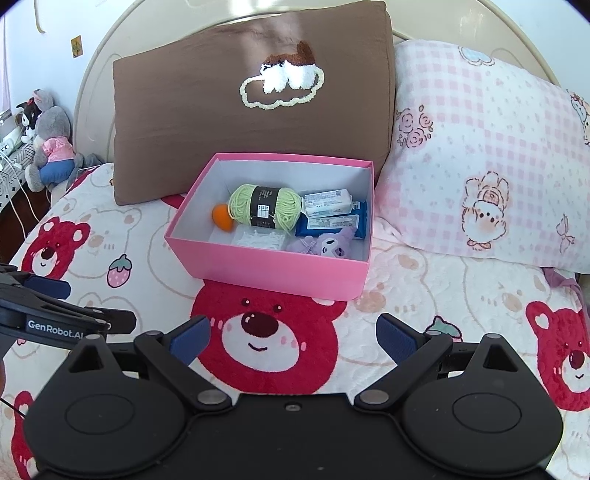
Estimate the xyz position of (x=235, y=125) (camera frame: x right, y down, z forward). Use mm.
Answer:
(-103, -237, 452)

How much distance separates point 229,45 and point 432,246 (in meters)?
0.528

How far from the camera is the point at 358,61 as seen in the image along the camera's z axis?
1.152 feet

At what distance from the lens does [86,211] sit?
1.873ft

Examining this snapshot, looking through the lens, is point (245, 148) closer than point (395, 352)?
No

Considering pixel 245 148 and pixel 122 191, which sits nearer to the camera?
pixel 245 148

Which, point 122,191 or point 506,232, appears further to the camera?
point 122,191

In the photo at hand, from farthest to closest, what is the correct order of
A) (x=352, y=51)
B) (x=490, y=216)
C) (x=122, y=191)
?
1. (x=122, y=191)
2. (x=490, y=216)
3. (x=352, y=51)

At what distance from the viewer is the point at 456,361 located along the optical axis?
8.1 centimetres

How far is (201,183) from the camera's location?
441 mm

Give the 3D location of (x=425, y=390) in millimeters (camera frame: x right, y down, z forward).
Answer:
(33, 33, 56)

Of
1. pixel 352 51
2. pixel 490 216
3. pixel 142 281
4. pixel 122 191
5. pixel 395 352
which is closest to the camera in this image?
pixel 395 352

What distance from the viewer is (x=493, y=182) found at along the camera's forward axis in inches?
14.35

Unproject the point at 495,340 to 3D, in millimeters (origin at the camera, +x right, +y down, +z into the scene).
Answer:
(73, 30, 75)

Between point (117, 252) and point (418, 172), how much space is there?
595mm

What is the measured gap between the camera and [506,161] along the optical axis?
0.348m

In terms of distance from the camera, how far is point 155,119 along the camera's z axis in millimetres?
467

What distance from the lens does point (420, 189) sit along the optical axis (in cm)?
40.6

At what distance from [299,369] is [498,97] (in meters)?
0.549

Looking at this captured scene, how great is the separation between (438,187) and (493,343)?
1.287 ft

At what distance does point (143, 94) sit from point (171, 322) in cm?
47.9

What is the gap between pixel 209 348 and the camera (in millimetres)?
369

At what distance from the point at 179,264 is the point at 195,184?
0.477 feet
